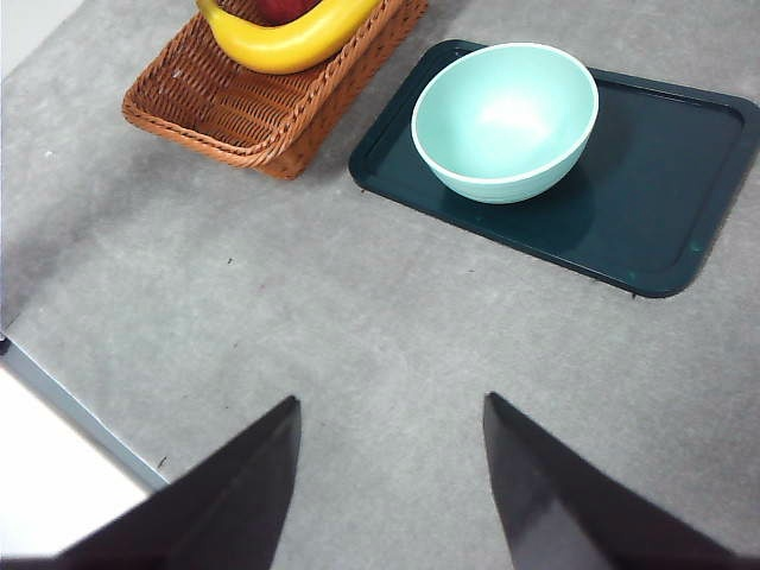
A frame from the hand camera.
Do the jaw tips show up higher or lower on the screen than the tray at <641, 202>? In the photo, the jaw tips appear lower than the tray at <641, 202>.
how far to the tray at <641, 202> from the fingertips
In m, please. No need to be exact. Around 0.30 metres, I'd say.
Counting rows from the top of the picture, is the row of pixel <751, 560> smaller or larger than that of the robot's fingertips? The row number is larger for pixel <751, 560>.
